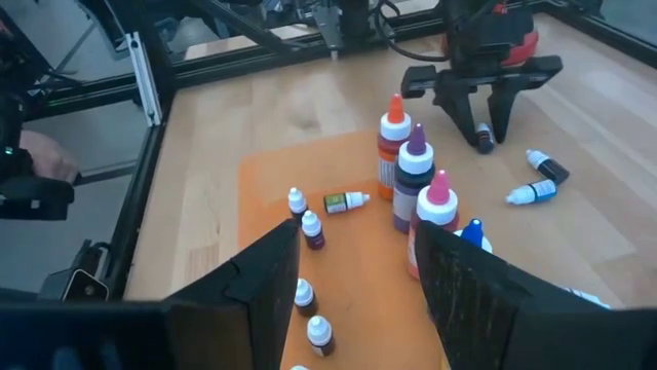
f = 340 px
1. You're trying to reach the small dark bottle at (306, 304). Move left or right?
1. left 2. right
1.
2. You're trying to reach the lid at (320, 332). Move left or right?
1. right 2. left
2.
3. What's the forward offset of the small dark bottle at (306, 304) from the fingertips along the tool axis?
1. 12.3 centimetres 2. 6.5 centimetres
1.
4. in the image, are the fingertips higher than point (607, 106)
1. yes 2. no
2.
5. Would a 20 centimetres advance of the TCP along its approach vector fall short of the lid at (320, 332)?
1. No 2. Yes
1.
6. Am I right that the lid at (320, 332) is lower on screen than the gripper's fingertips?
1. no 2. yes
2.
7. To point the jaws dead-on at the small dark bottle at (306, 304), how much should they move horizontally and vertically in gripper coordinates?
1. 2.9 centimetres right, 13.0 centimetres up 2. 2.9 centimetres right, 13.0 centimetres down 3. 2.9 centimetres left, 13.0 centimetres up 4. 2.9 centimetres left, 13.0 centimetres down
4.
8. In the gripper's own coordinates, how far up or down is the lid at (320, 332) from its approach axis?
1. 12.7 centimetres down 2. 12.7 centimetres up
1.
